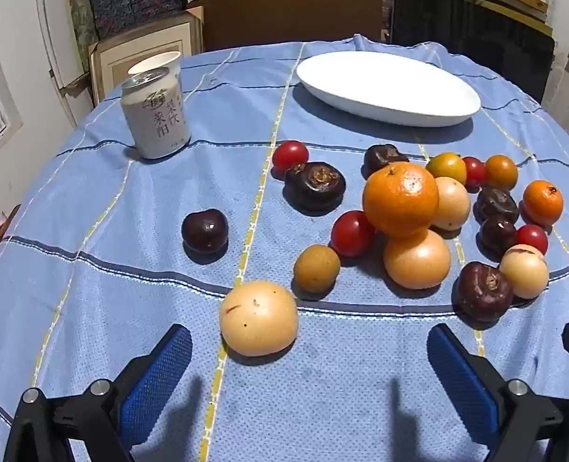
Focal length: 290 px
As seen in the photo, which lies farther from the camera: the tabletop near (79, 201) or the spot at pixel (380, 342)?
That's the tabletop near (79, 201).
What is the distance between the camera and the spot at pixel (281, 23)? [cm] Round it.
It's 107 cm away.
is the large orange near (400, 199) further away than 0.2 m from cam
no
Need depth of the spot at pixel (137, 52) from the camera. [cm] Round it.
Approximately 108 cm.
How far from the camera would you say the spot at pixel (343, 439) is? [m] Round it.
It's 0.12 m away.
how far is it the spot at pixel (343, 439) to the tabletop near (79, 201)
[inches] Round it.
They're about 13 in apart.
